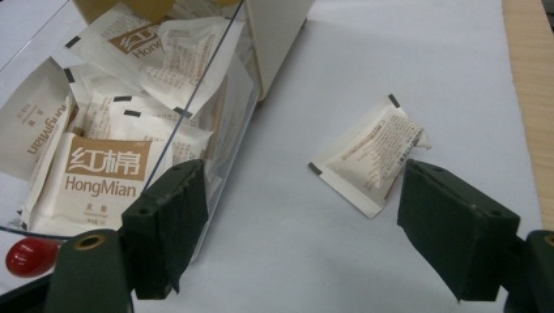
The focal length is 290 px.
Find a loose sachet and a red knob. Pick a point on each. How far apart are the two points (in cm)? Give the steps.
Loose sachet: pixel (373, 153), depth ≈ 16.1 cm
Red knob: pixel (30, 256), depth ≈ 11.7 cm
Offset across the image ≈ 16.3 cm
Depth offset = 16.1 - 11.7 = 4.4 cm
Total distance = √(offset across the image² + depth offset²) = √(16.3² + 4.4²) = 16.9 cm
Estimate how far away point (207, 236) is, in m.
0.150
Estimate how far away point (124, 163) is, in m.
0.126
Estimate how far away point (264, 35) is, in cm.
17.1
